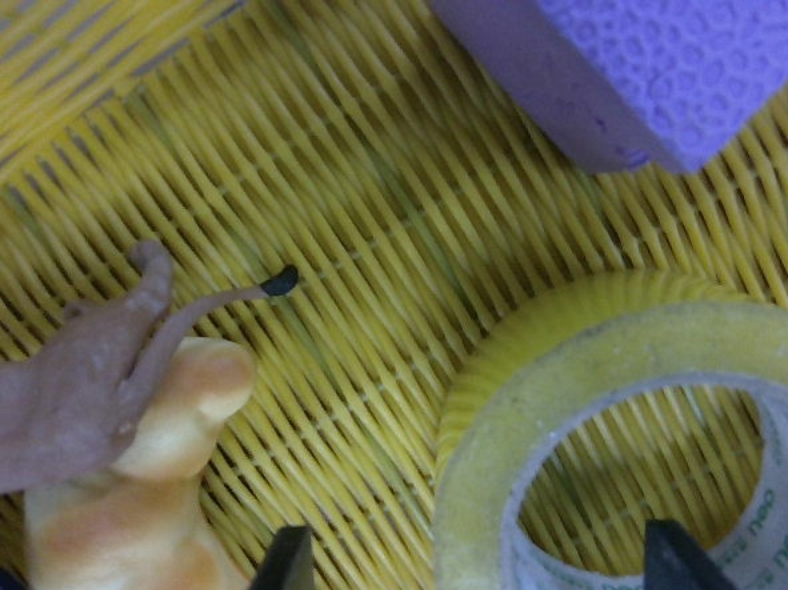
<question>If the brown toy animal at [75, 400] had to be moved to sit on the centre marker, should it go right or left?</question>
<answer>right</answer>
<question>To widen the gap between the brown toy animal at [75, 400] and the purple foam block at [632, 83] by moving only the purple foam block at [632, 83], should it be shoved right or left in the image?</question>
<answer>right</answer>
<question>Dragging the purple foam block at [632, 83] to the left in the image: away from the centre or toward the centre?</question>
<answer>toward the centre</answer>
